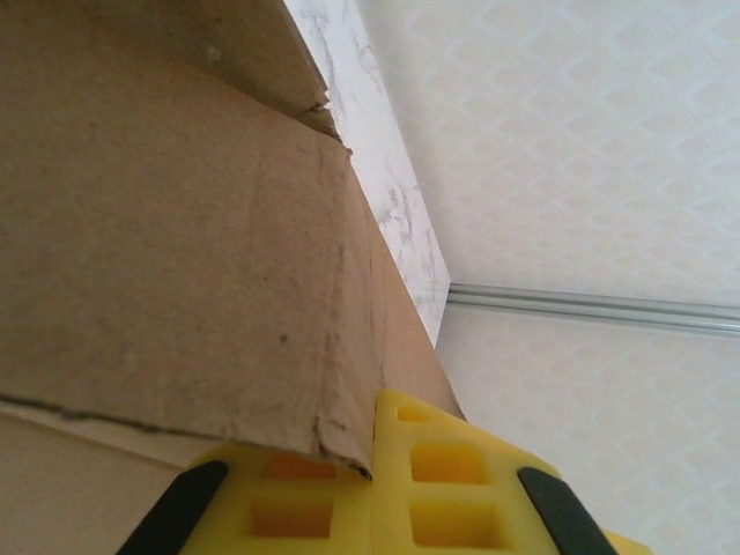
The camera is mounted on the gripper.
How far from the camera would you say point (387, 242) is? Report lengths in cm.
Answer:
52.0 cm
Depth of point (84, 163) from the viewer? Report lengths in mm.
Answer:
64 mm
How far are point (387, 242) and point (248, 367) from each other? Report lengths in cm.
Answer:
46.4 cm
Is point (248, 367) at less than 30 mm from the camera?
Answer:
No
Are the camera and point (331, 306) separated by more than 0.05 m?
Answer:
Yes
